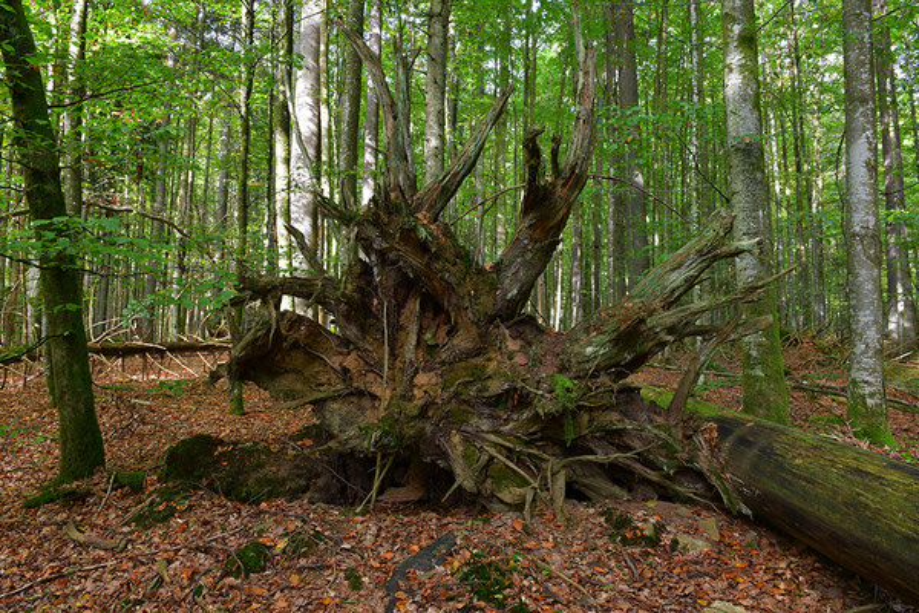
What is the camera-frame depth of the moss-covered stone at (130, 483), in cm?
446.1
